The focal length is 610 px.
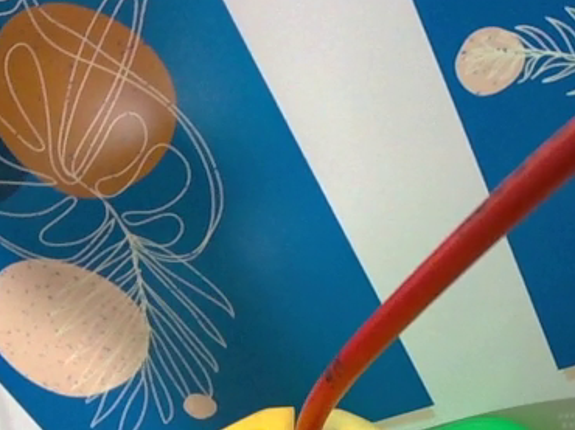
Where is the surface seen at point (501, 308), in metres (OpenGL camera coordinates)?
(0.193, -0.084, -0.546)

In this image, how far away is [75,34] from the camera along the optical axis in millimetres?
474

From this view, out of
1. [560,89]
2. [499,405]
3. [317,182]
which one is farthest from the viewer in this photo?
[499,405]

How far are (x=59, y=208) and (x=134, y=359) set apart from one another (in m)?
0.18

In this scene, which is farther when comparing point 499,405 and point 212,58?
point 499,405

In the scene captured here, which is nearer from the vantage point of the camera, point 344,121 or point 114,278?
point 344,121

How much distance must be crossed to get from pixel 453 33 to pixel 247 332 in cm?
32.7

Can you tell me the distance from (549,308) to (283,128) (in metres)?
0.29

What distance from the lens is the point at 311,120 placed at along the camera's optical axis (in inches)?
19.05

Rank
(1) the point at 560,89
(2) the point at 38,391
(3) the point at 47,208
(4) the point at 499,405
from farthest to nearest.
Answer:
(2) the point at 38,391 > (4) the point at 499,405 > (3) the point at 47,208 > (1) the point at 560,89

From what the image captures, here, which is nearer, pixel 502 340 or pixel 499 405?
pixel 502 340

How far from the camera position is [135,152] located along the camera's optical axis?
0.51 m

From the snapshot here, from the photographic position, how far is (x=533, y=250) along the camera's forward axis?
0.52m

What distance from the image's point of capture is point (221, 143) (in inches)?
19.75

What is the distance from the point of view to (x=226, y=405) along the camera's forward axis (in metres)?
0.64

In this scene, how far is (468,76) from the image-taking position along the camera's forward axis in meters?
0.46

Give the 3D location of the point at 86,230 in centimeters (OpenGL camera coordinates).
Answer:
(-18.2, -1.4, -55.5)

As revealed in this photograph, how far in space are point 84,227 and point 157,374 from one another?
17.7 cm

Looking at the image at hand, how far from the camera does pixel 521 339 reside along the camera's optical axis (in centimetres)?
55.9

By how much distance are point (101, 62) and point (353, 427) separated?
45.2 centimetres

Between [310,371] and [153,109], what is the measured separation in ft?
0.97

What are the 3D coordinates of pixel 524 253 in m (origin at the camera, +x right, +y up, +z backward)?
(0.203, -0.033, -0.517)

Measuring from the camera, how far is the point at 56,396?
65.7 centimetres
